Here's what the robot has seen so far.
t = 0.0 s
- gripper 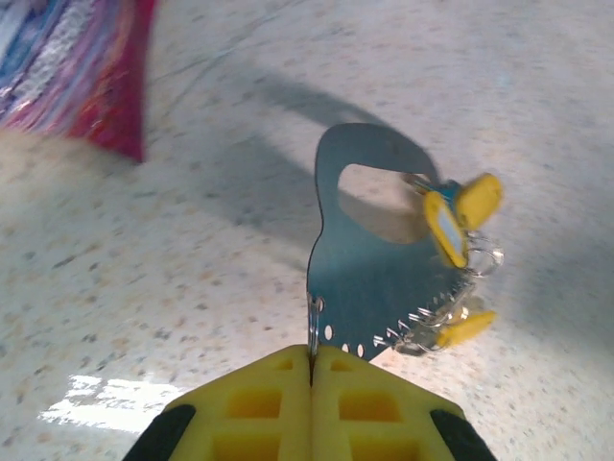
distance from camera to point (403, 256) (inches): 7.5
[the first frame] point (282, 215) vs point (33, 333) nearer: point (33, 333)
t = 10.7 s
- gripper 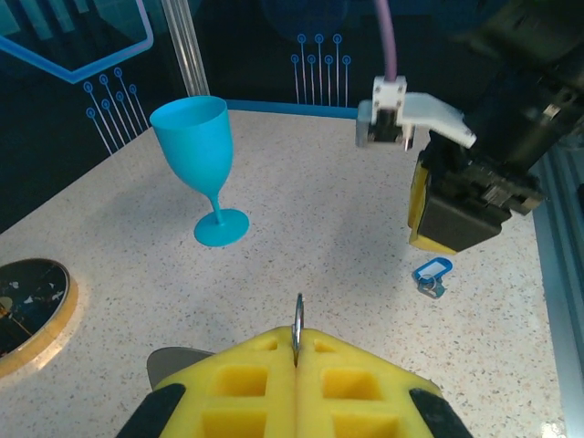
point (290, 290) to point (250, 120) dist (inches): 17.6
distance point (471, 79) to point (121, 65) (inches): 25.3
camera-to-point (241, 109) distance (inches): 31.8
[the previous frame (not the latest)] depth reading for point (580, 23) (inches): 10.6
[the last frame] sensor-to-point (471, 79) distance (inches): 24.6
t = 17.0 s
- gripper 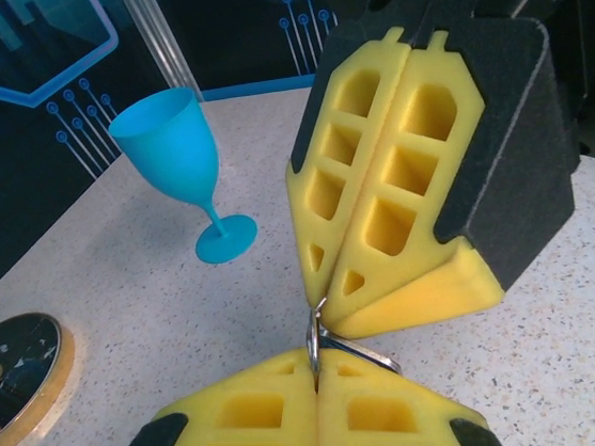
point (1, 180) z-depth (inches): 22.4
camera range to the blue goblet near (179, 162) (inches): 14.5
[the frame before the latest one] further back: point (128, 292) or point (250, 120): point (250, 120)
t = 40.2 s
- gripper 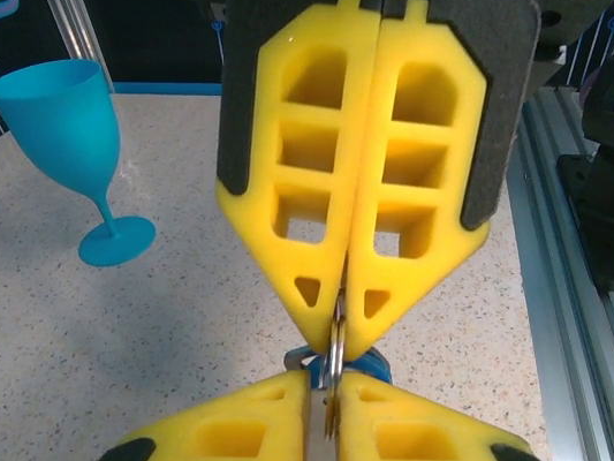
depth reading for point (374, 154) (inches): 3.0
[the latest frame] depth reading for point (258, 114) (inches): 3.0
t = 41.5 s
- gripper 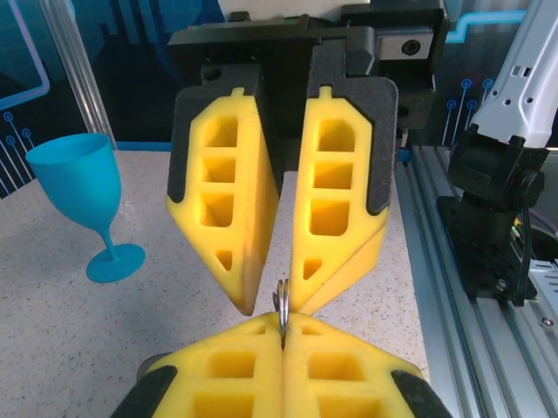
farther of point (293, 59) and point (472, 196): point (472, 196)
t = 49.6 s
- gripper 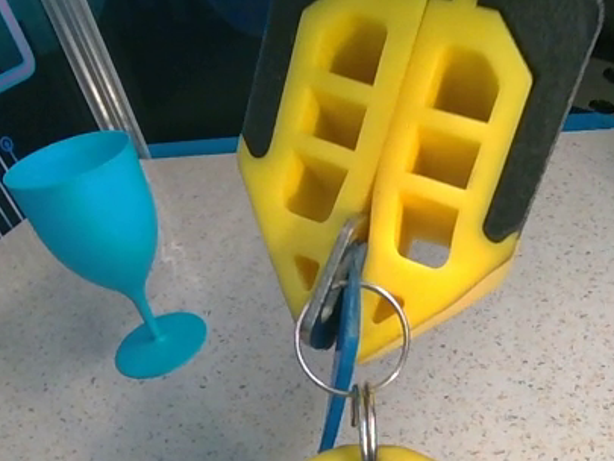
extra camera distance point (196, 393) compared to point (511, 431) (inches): 3.8
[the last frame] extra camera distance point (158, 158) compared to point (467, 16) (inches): 29.3
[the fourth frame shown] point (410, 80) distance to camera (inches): 3.1
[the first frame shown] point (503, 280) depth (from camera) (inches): 9.4
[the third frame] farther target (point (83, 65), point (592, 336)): point (83, 65)
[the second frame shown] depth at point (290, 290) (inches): 15.3
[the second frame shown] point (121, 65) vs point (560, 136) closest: point (560, 136)
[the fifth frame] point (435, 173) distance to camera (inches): 23.6
